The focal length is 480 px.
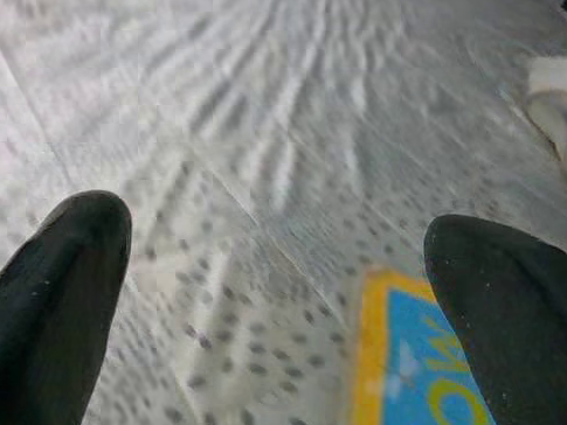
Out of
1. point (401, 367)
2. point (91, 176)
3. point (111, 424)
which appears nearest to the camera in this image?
point (111, 424)

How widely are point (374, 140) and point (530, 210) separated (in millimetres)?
153

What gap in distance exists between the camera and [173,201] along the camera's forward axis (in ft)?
1.061

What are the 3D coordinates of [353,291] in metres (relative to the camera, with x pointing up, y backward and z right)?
(-0.049, -0.304, 0.043)

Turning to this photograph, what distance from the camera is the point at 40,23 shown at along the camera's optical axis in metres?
0.484

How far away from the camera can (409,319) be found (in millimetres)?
292

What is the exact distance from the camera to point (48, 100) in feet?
1.240

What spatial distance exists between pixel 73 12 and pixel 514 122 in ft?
1.793

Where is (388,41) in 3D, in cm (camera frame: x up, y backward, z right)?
(26.0, -72.1, 15.8)

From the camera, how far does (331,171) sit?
40.4 centimetres

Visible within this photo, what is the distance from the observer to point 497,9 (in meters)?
1.060

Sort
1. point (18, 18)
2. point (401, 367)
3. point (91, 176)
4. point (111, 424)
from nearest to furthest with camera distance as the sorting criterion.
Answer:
point (111, 424)
point (401, 367)
point (91, 176)
point (18, 18)

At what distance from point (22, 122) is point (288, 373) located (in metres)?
0.272

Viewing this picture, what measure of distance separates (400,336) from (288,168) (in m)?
0.167

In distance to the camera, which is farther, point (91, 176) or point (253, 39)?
point (253, 39)

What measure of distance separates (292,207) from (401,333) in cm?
12.0

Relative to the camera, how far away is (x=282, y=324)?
27.0cm

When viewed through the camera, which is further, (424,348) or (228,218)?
(228,218)

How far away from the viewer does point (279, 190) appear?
36.4 centimetres

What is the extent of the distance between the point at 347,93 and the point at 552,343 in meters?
0.493

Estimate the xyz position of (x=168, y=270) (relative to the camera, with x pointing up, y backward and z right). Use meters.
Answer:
(-0.034, -0.277, -0.068)

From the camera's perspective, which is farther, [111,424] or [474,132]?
[474,132]

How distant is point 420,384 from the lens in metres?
0.257
